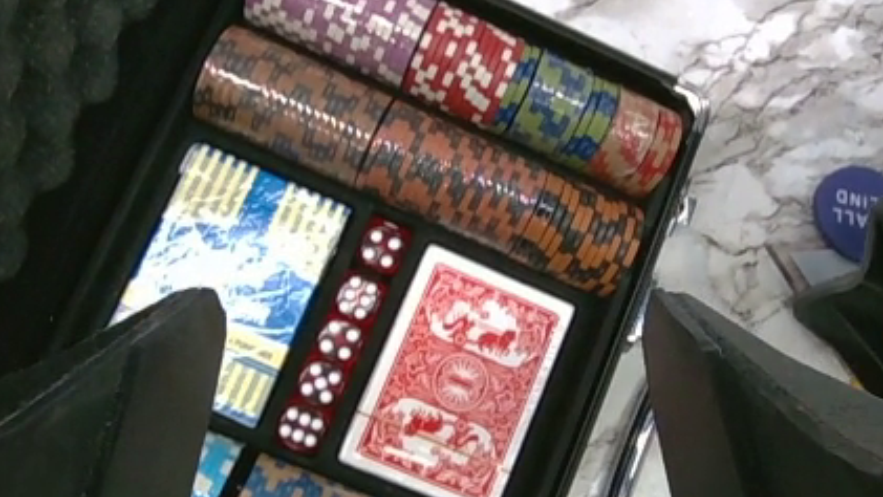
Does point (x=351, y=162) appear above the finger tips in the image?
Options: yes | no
yes
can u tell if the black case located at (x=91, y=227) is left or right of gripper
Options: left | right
left
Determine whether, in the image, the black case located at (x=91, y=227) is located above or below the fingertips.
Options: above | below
above
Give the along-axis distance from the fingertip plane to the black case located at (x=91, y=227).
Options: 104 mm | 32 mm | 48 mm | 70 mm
104 mm
